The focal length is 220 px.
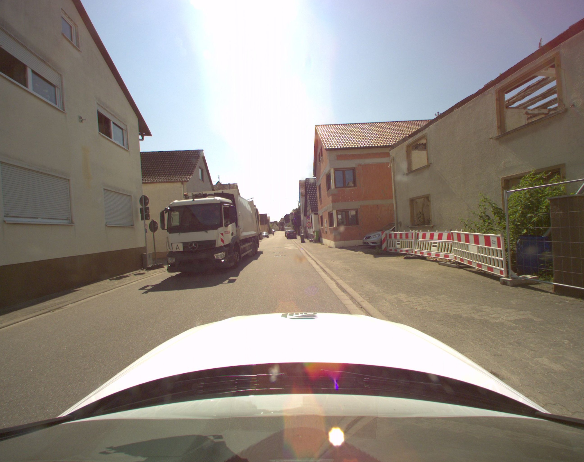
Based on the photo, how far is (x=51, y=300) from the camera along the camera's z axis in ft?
19.6

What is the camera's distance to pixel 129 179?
10.8 meters

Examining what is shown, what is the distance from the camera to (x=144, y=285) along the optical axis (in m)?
7.16

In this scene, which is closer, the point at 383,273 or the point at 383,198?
the point at 383,273

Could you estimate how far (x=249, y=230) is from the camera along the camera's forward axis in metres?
13.0

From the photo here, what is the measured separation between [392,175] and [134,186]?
1349cm

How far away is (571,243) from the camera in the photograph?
12.3 feet

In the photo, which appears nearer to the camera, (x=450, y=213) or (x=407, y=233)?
(x=450, y=213)

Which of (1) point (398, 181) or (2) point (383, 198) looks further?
(2) point (383, 198)

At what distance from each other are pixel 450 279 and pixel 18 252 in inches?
439

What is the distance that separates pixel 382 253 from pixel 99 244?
39.9 feet

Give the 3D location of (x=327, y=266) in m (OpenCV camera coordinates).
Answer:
(1.25, 1.45, 8.83)

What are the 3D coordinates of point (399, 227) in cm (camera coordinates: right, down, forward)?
(541, -9, 1148)

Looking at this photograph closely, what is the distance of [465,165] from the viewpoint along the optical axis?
7509mm

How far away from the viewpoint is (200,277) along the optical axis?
7.90 meters

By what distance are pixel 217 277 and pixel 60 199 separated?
559cm

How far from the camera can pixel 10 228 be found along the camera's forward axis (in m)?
5.57

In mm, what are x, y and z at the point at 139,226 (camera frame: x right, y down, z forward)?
(-8200, -173, 11434)

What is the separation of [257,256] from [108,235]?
6.98 metres

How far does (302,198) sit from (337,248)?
21.2 m

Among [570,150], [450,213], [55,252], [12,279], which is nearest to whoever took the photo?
[570,150]

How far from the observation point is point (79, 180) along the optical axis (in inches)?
306

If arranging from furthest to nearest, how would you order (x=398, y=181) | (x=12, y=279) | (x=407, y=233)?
(x=398, y=181)
(x=407, y=233)
(x=12, y=279)
